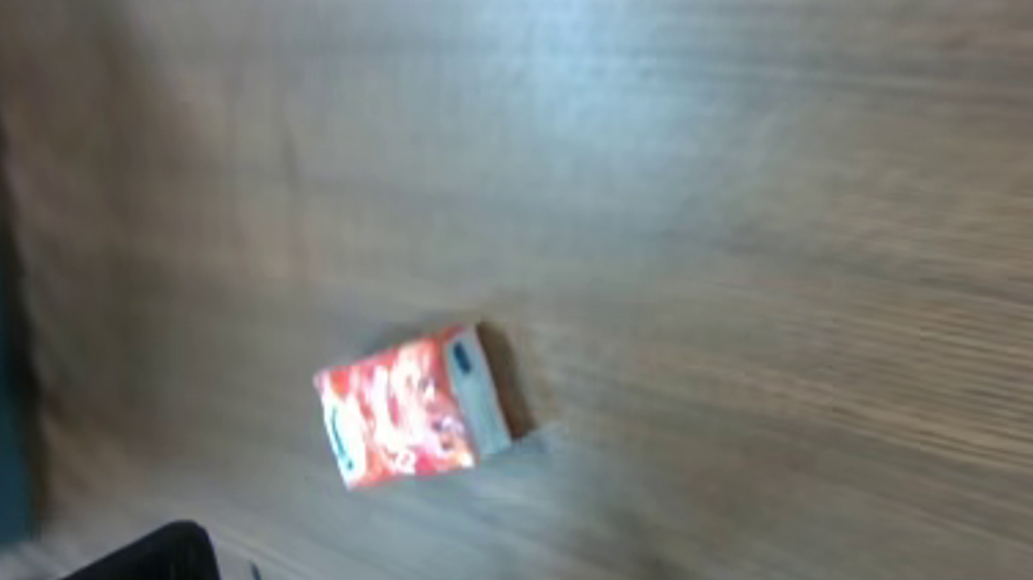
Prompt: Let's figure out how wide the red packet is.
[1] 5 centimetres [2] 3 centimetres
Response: 1

